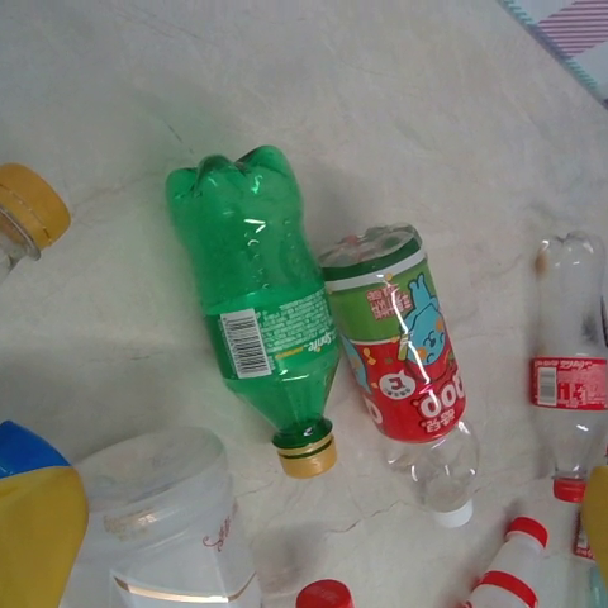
### Nudge the green bottle @ (x=237, y=212) a little rightward in the picture: are the cartoon-labelled bottle @ (x=385, y=309) and the green bottle @ (x=237, y=212) then closer together or further apart?
closer together

### If I nudge the green bottle @ (x=237, y=212) away from the cartoon-labelled bottle @ (x=385, y=309), which way does it travel in the photo, right or left?
left

### Suppose the image is mirrored top-to-bottom; is the cartoon-labelled bottle @ (x=385, y=309) then positioned higher in it than the green bottle @ (x=237, y=212)?
yes

### Cutting away the image from the top down, is the cartoon-labelled bottle @ (x=385, y=309) gone before the green bottle @ (x=237, y=212)?
no

